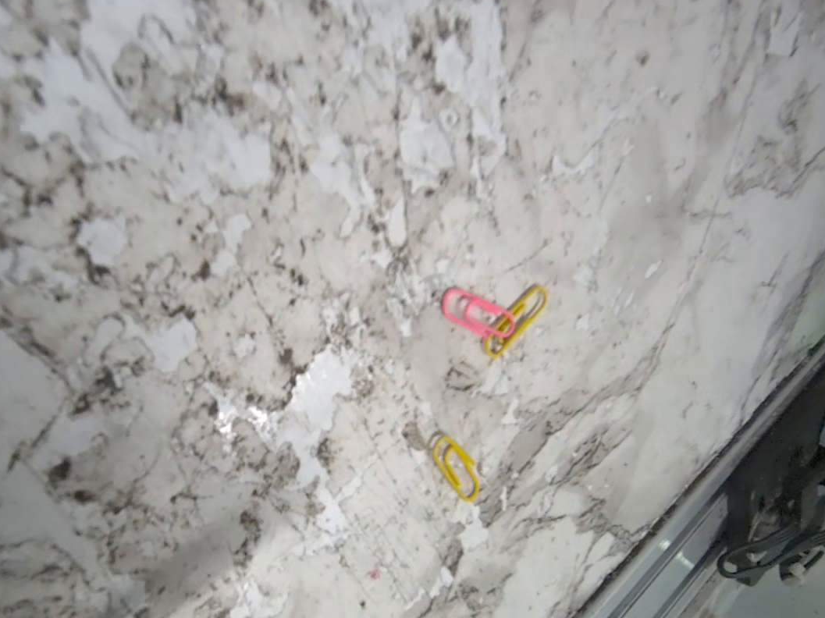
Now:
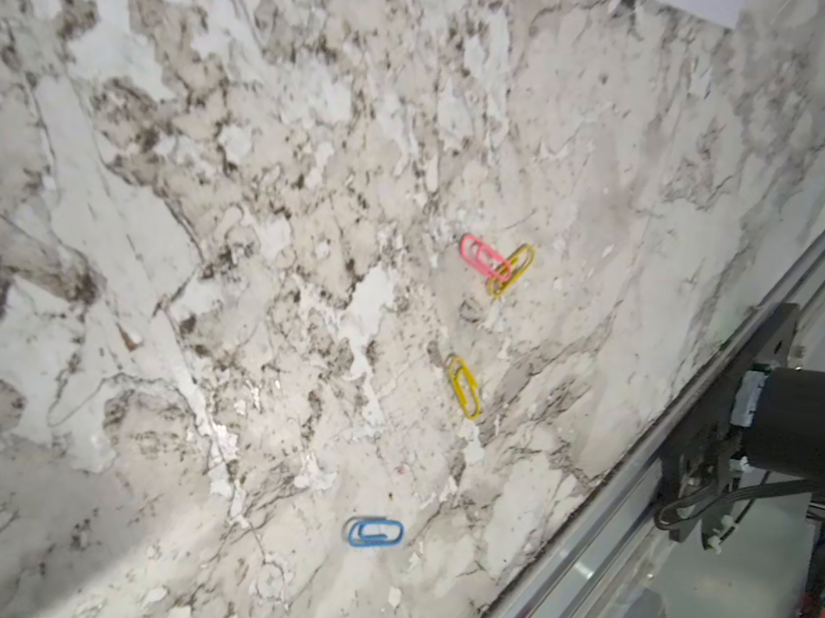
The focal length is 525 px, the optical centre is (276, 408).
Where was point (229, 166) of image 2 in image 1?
[96, 271]
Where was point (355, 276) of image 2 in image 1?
[294, 368]
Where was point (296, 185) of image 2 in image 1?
[199, 275]
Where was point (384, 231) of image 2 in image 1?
[332, 307]
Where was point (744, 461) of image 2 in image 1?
out of view
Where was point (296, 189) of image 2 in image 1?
[200, 280]
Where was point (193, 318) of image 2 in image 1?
[67, 462]
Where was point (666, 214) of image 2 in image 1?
[735, 211]
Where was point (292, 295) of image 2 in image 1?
[206, 408]
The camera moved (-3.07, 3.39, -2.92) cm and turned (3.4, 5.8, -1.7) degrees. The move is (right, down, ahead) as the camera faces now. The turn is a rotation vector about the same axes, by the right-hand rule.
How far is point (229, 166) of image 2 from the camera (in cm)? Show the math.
Match in image 1: (96, 271)
Lens distortion: small, but non-square pixels can throw off triangulation
Estimated depth ≈ 12.2 cm
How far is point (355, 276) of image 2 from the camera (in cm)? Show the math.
Match in image 1: (294, 368)
Lens distortion: small, but non-square pixels can throw off triangulation
Estimated depth ≈ 15.1 cm
